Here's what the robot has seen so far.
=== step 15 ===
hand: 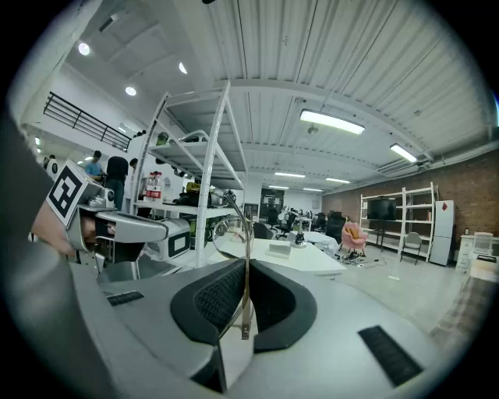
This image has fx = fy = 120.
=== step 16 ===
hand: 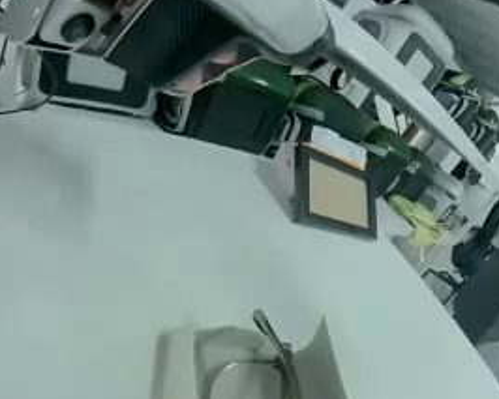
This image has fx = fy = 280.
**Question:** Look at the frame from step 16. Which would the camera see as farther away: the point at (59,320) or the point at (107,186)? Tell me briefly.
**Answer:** the point at (107,186)

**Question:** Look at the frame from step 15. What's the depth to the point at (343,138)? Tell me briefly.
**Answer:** I'd say 2.2 metres.

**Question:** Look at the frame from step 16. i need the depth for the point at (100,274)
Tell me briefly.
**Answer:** Maybe 0.2 metres.

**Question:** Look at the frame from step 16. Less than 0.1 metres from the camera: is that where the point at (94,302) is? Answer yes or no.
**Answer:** No.

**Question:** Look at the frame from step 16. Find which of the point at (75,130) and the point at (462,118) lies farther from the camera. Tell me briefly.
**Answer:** The point at (462,118) is the farther one.

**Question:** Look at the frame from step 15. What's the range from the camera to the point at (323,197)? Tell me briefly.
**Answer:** Roughly 5.4 metres from the viewpoint.

